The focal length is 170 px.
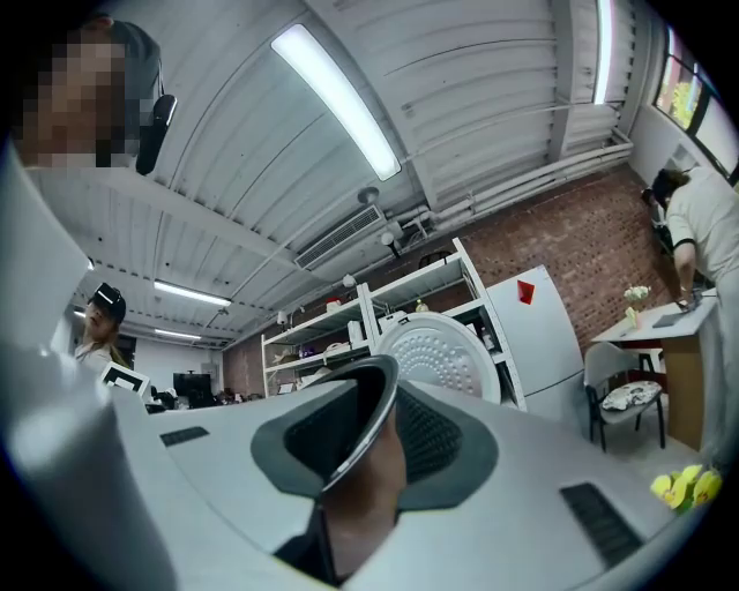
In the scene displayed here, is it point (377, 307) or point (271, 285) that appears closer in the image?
point (377, 307)

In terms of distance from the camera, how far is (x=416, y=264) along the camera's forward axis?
219.4cm

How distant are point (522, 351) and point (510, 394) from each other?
484 mm

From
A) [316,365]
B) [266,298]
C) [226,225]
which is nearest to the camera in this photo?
[226,225]

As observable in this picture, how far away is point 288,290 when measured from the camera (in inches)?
123.39

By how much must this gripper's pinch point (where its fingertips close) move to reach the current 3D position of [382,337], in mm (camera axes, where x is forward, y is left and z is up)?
(265, -27, -37)

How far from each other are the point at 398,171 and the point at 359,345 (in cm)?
151.8

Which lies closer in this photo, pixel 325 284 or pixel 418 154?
pixel 418 154

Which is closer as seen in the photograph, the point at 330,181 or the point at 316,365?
the point at 330,181

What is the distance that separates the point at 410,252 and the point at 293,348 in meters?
2.426

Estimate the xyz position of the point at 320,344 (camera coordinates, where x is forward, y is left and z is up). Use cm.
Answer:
(261.6, 83.4, -76.0)

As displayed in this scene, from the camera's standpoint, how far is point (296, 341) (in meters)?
2.558

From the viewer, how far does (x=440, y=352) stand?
283mm

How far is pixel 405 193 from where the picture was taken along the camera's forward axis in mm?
1817

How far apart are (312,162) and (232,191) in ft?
2.715

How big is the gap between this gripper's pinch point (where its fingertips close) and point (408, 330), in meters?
0.246

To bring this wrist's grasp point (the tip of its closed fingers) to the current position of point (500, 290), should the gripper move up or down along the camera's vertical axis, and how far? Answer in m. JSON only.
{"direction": "up", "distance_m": 0.096}

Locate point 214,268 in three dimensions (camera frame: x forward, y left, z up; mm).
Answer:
(2032, 2357, 411)

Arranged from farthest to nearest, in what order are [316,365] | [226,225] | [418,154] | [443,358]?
1. [316,365]
2. [226,225]
3. [418,154]
4. [443,358]

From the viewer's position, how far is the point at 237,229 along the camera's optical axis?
157.5 centimetres

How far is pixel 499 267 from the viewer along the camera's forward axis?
1.663 meters

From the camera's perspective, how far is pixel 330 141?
1.149 meters

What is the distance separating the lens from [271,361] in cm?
242.6

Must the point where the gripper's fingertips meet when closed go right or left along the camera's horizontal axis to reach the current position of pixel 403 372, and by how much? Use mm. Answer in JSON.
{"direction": "right", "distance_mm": 67}

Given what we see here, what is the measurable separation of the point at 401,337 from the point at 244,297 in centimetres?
363.8

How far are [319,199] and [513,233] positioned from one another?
220.4 cm

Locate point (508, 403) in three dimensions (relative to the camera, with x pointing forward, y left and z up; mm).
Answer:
(1009, -1032, -822)
